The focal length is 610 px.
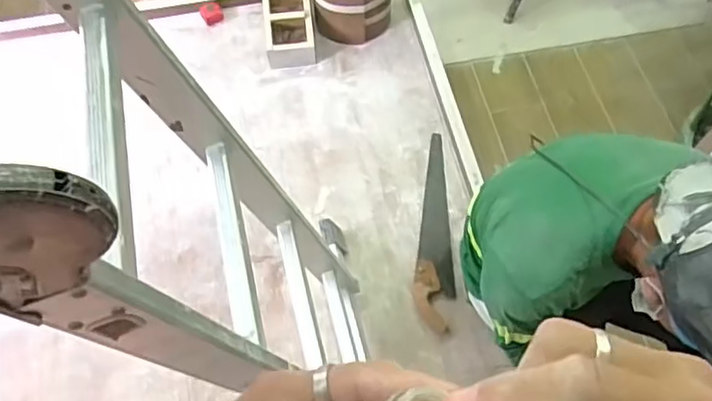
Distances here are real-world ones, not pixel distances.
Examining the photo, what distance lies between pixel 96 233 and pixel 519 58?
203.9 centimetres

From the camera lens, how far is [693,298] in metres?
0.720

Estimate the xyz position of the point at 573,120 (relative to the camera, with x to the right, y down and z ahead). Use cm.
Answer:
(74.7, -27.6, 208.9)

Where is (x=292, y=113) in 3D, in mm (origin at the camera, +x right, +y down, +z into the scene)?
(-175, -242, 1687)

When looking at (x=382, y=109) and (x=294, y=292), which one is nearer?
(x=294, y=292)

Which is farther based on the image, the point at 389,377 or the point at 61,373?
the point at 61,373

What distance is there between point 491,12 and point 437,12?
8.11 inches

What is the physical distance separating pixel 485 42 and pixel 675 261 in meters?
1.668

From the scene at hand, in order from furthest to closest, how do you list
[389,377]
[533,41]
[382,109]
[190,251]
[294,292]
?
[533,41] → [382,109] → [190,251] → [294,292] → [389,377]

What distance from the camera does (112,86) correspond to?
54.5 cm

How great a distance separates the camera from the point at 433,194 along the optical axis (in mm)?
1579

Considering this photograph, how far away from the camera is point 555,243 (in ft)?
2.933

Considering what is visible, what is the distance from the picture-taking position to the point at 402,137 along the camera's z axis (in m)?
1.662

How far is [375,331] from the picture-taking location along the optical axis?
4.707 feet

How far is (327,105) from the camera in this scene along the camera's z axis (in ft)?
5.676

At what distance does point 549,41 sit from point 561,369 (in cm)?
228.4

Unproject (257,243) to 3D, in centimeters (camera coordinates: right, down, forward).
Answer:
(-24.9, 10.8, 153.9)

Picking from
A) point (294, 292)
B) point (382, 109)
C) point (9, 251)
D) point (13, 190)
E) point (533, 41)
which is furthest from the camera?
point (533, 41)

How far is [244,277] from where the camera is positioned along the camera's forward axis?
731mm

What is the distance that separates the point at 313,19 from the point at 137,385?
1.083 m

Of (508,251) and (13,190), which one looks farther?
(508,251)

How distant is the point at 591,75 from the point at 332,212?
1101 millimetres

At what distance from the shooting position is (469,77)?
7.225 feet
